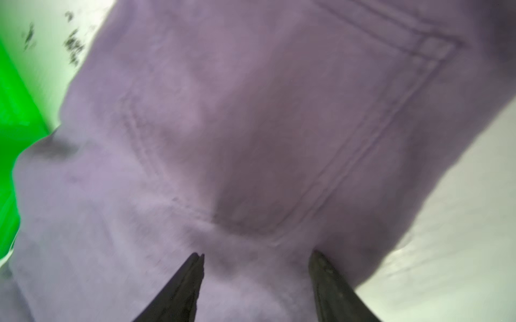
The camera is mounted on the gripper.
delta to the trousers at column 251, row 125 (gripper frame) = left by 4mm / up by 58mm / forward by 37mm
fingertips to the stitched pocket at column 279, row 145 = 60mm
